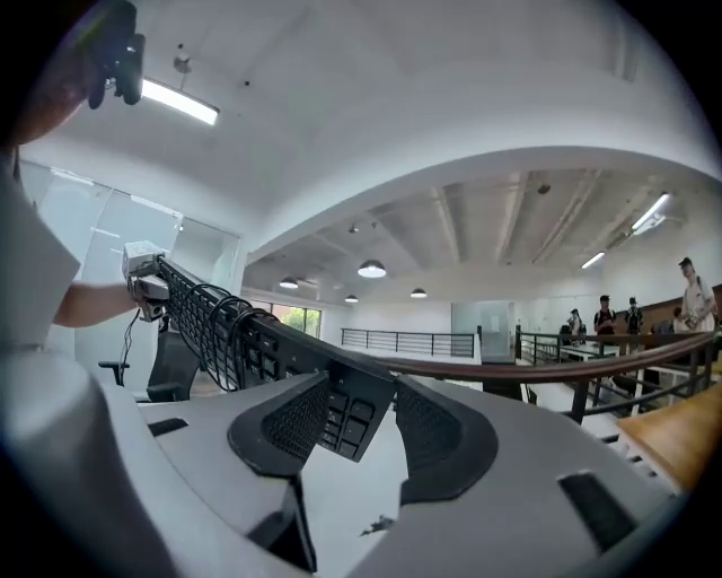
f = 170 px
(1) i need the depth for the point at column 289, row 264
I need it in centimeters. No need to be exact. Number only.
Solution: 516
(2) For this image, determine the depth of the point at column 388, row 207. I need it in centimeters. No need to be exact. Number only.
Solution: 322
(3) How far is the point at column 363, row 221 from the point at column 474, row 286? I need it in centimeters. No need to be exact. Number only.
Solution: 440
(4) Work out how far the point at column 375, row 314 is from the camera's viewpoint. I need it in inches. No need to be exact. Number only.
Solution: 268
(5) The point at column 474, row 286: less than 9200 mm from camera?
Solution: Yep
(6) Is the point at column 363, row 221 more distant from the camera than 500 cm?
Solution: Nope
